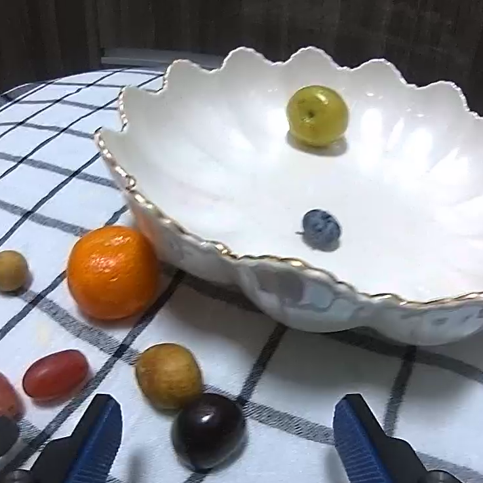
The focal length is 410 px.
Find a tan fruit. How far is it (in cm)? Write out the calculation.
Position in the image: (169, 373)
Opposite edges: (140, 390), (197, 361)
Apparent size = √((197 − 140)² + (390 − 361)²) = 64 px
Actual size ≈ 2.4 cm
Depth = focal length × actual size ÷ apparent size = 410 × 2.4 ÷ 64 = 15.4 cm
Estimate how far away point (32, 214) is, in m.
0.242
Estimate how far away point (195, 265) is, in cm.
15.9
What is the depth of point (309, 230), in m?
0.212
